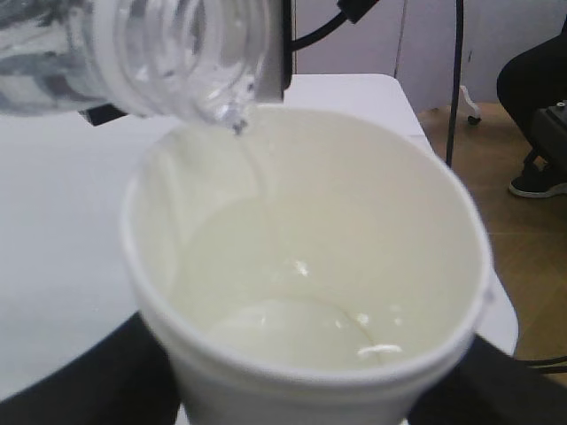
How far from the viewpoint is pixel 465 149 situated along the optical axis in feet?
6.588

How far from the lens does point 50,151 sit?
424 mm

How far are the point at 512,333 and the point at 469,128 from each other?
6.958ft

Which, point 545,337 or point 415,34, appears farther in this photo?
point 415,34

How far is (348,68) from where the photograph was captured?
2.029 m

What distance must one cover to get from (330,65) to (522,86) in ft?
2.915

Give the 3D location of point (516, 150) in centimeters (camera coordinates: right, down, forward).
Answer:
(105.4, -21.7, 198.6)

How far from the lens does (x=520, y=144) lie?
202.2 centimetres

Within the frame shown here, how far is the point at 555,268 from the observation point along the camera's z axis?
1.380m

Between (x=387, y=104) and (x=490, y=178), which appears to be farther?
(x=490, y=178)

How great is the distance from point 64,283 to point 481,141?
6.914 feet

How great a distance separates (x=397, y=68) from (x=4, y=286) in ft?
6.725

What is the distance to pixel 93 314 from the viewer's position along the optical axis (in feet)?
0.845

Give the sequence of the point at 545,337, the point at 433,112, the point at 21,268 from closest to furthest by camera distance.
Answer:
the point at 21,268 → the point at 545,337 → the point at 433,112

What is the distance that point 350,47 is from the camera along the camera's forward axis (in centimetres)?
197.3

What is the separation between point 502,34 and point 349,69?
0.732 meters

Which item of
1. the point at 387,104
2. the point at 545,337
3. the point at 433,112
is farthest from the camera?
the point at 433,112

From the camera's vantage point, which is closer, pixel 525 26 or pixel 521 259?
pixel 521 259

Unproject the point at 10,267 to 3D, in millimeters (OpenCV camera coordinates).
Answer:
(-181, 46, 291)

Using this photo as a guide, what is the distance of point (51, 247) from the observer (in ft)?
1.012

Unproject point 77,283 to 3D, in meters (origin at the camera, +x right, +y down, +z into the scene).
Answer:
(-0.130, 0.054, 0.278)

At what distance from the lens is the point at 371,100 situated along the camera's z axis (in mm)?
518

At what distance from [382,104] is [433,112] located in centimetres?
190.6
